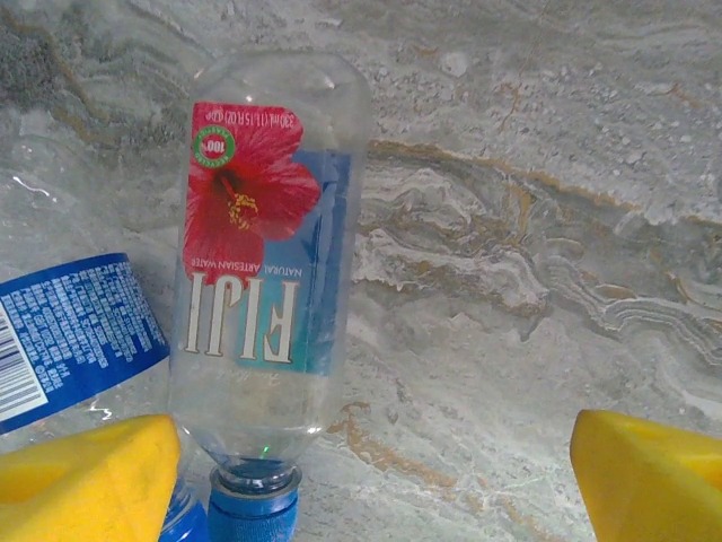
1. How far does the camera sit from the point at column 540, row 374?
Options: 12cm | 9cm | 18cm | 6cm
18cm
2. Find the distance between the point at column 540, row 374 and the blue-labelled bottle at pixel column 68, row 339.
Options: 41cm | 17cm | 11cm | 27cm
17cm
3. Estimate how far from the lens the Fiji bottle at pixel column 265, row 282 is.
Options: 26cm | 13cm
13cm
4. what is distance between the Fiji bottle at pixel column 265, row 282 and the point at column 167, row 36
Options: 8cm | 12cm
12cm
5. How much distance separates the camera from the blue-labelled bottle at pixel column 68, row 339?
Options: 8cm | 22cm | 13cm
13cm
6. Please tell me the depth of the point at column 355, row 141 as seen from the camera.
Options: 30cm | 18cm
18cm
7. Estimate the camera's range to the point at column 643, row 273.
Options: 8cm | 40cm | 18cm
18cm
